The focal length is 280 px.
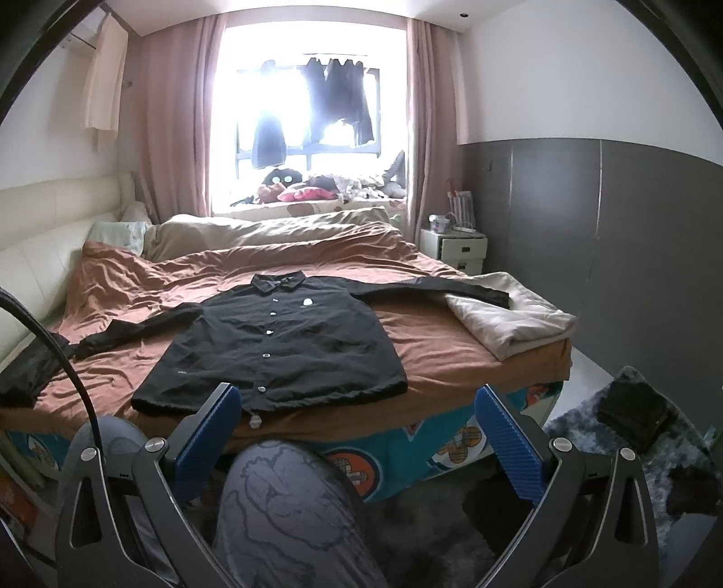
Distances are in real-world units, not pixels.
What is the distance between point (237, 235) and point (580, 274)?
1.941m

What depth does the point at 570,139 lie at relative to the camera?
3.676 ft

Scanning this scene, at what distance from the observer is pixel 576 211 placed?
1250 millimetres

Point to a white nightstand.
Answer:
(452, 249)

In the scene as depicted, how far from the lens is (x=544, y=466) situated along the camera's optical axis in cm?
6.1

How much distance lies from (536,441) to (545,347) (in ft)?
1.865

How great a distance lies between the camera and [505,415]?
8.9 centimetres

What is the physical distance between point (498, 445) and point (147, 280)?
1.195 meters

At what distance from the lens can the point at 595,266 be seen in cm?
118.3

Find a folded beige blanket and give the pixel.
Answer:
[511, 317]

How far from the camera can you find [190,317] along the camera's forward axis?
59.0cm

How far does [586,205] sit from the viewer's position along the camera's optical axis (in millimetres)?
1163

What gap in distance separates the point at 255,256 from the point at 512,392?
102.8 centimetres

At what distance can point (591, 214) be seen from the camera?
1139 mm

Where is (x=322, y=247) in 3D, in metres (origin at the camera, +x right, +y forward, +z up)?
(-0.142, 1.124, 0.236)

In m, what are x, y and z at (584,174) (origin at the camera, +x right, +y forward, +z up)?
(1.305, 1.109, 0.758)
